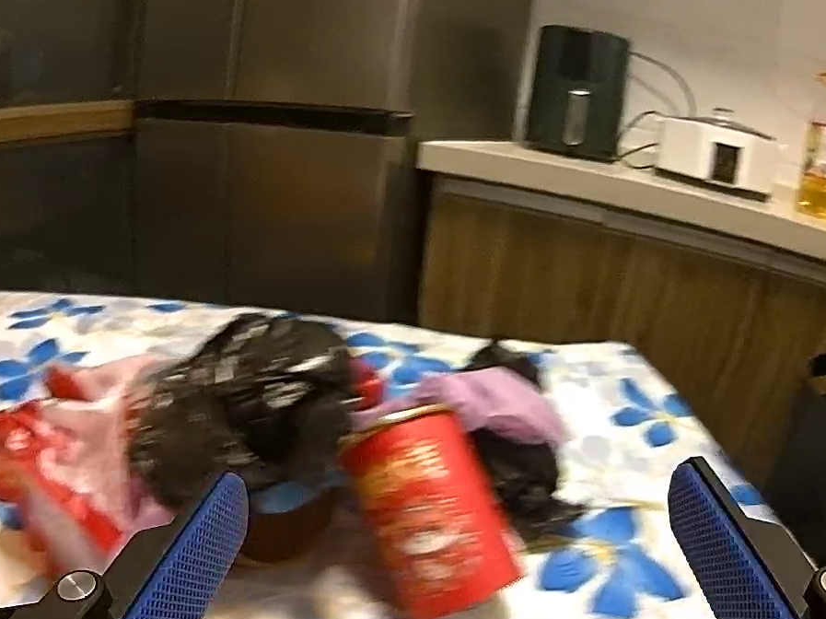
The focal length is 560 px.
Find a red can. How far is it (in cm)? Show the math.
Location: (426, 496)
Edge pixels: (376, 532), (489, 487)
Size in pixels = sqrt((489 - 376)^2 + (532 - 487)^2) = 122 px
Real size ≈ 5.1 cm
Depth = focal length * real size / size in pixels = 560 * 5.1 / 122 = 23.4 cm
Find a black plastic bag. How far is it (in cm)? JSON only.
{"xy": [258, 404], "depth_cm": 19.1}
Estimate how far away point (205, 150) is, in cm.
101.9
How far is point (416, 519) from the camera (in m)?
0.21
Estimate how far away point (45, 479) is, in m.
0.16
